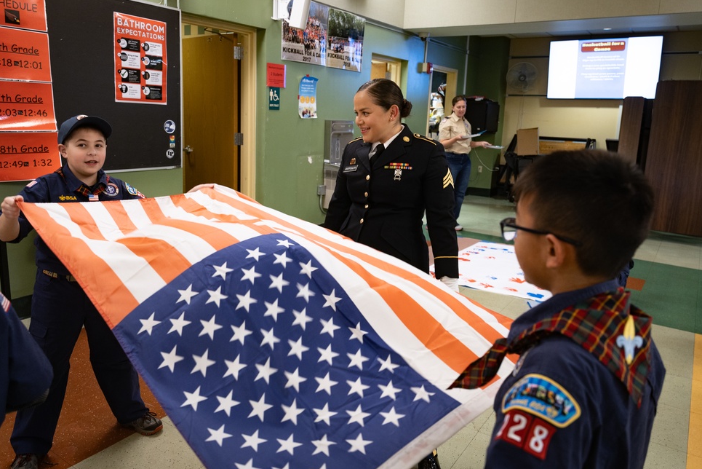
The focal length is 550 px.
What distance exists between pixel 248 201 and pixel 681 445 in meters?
2.27

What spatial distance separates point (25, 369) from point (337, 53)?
555 cm

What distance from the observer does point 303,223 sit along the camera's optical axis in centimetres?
240

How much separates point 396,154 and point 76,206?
1.26 metres

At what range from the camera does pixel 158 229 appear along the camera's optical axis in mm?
1971

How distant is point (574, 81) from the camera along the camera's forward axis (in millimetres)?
9233

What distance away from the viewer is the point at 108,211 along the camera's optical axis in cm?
216

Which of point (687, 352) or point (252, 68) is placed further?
point (252, 68)

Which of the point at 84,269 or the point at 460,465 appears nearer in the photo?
the point at 84,269

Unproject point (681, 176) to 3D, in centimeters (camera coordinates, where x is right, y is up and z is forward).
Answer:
(399, 70, 671)

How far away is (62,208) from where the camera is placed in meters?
2.06

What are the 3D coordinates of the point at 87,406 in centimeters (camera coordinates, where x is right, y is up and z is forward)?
(-126, -82, 264)

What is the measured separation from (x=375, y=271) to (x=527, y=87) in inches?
353

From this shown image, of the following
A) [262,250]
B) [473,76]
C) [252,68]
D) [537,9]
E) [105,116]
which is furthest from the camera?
[473,76]

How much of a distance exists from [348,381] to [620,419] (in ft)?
2.62

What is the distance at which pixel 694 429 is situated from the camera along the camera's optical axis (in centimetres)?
266

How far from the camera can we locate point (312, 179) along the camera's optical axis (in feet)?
20.5

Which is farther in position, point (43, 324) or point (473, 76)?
point (473, 76)

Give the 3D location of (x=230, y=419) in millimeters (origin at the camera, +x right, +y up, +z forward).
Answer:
(-299, -459, 1369)

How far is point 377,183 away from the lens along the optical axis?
7.58 ft

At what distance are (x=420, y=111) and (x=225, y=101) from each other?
11.9 ft

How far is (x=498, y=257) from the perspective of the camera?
5776 millimetres

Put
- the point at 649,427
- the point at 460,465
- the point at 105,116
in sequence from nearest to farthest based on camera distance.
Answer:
the point at 649,427 < the point at 460,465 < the point at 105,116
